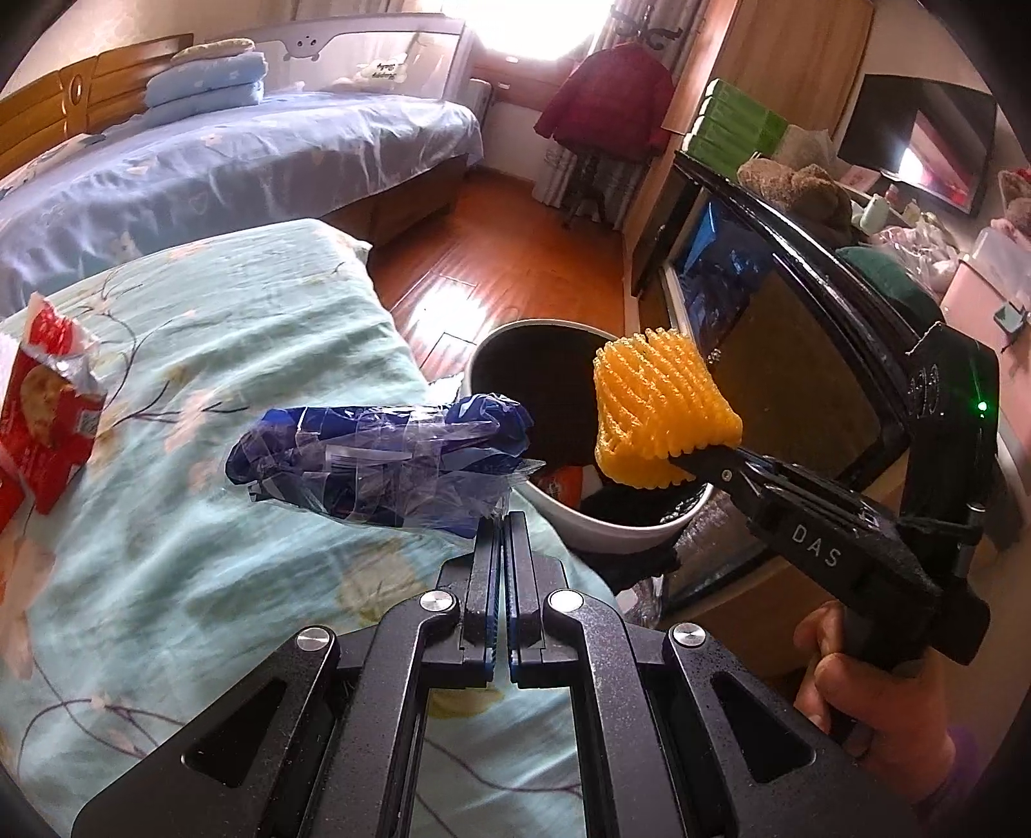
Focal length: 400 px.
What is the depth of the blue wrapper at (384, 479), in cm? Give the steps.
Actual size ≈ 3.6 cm
Endpoints: (379, 407), (388, 525)
Size in pixels = √((388 - 379)² + (525 - 407)²) = 118 px
Depth = focal length × actual size / size in pixels = 400 × 3.6 / 118 = 12.2 cm
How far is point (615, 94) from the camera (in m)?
1.375
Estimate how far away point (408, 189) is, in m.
1.091
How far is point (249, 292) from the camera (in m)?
0.237
